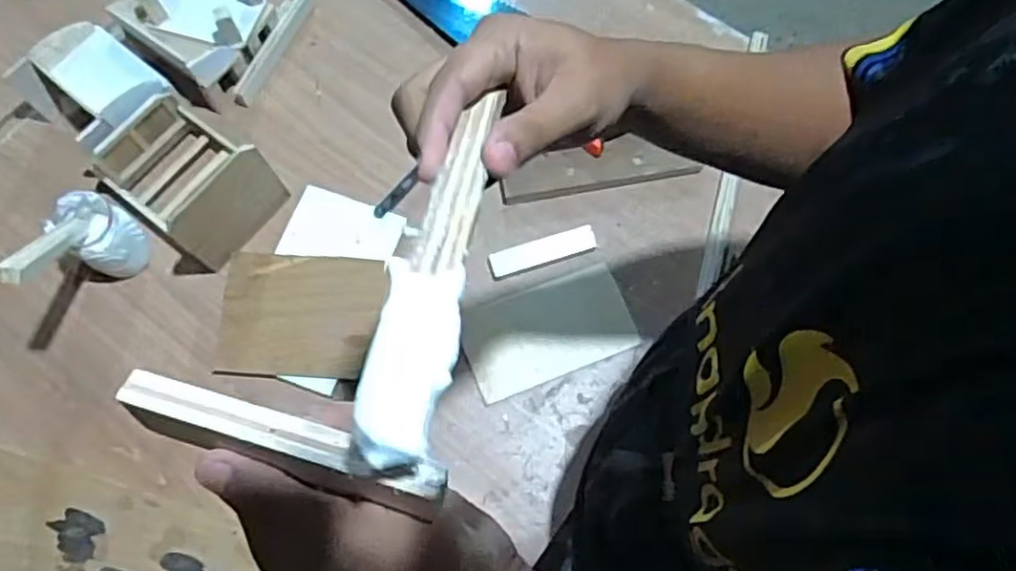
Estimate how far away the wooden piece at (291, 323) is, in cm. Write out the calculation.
Edges: (221, 316), (379, 316)
Real size ≈ 16.8 cm
Size in the image = 379 - 221 = 158 px
Focal length ≈ 710 px
Depth = focal length * real size / size in the image = 710 * 16.8 / 158 = 75.5 cm
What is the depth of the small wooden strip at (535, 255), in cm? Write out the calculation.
Edges: (489, 269), (595, 235)
Real size ≈ 12.3 cm
Size in the image = sqrt((595 - 489)^2 + (269 - 235)^2) = 111 px
Depth = focal length * real size / size in the image = 710 * 12.3 / 111 = 78.7 cm
